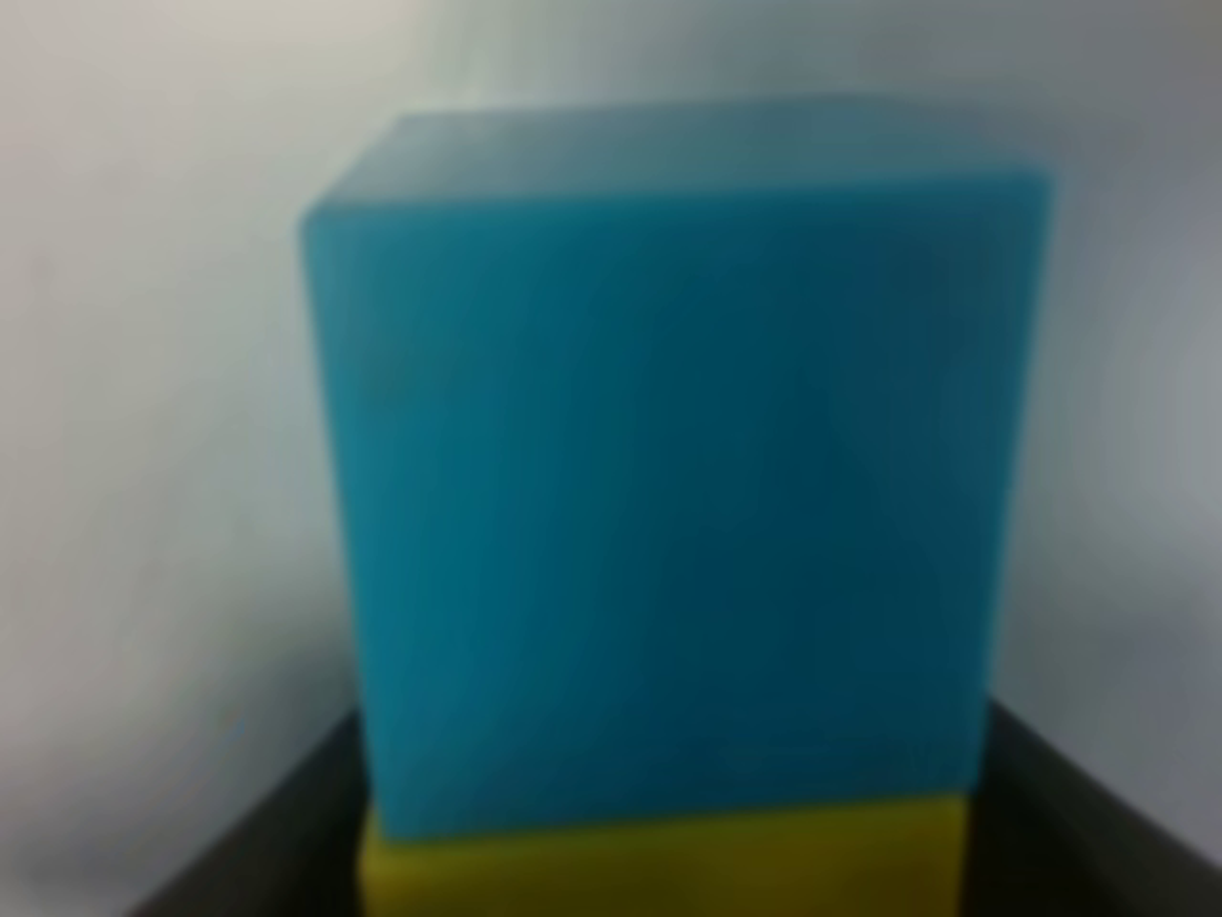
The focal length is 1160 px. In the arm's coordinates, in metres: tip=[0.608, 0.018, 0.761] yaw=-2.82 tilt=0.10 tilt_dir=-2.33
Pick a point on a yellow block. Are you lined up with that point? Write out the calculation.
Yellow block: pixel (661, 862)
Going straight down, the gripper lands at: (639, 749)
Offset right in the picture: about -0.002 m
Offset up in the picture: about 0.006 m (as if seen from straight overhead; perspective puts the point's pixel below the landing spot)
Picture right, in the arm's axes = (cos(yaw), sin(yaw)) = (cos(-2.82), sin(-2.82)) = (-0.949, -0.316)
Picture up, in the arm's axes = (-sin(yaw), cos(yaw)) = (0.316, -0.949)
Move = offset right * picture right + offset up * picture up = -0.002 * (-0.949, -0.316) + 0.006 * (0.316, -0.949) = (0.004, -0.005) m
Goal = tip + move = (0.608, 0.018) + (0.004, -0.005) = (0.612, 0.013) m
Distance to move = sqrt(0.004^2 + (-0.005)^2) = 0.006 m
Lined up (within 0.02 m)? 0.006 < 0.02, so yes
